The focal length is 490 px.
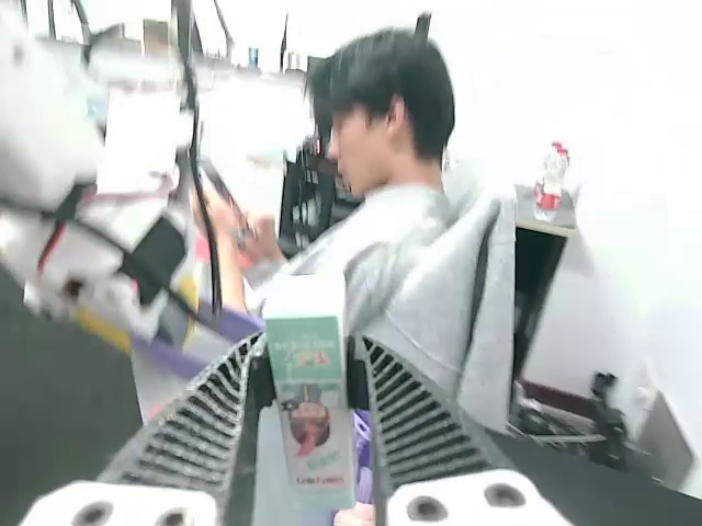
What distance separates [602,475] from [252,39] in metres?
2.279

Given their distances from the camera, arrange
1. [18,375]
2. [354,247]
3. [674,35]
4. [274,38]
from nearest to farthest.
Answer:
[18,375]
[354,247]
[674,35]
[274,38]

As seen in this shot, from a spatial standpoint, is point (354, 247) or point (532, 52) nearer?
point (354, 247)

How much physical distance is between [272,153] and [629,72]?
149.7cm

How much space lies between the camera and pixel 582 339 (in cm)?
190.1

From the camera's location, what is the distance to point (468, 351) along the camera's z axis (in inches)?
25.05

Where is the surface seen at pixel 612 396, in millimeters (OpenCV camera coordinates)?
(943, 499, 1864)

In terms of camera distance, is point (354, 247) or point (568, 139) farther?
point (568, 139)

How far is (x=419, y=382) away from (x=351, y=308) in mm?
531

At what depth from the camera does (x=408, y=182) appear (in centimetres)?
75.1

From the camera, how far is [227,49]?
2.304 m

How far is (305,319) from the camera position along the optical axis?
0.118 m

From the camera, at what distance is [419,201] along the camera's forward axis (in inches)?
27.63

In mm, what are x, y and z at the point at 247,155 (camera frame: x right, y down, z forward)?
(-556, -529, 2413)

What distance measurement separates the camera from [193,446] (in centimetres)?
9.0

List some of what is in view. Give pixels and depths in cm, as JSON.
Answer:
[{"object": "small green-and-white box", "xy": [307, 433], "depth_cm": 13.2}]

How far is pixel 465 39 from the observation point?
1888mm

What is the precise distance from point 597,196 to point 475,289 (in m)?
1.367
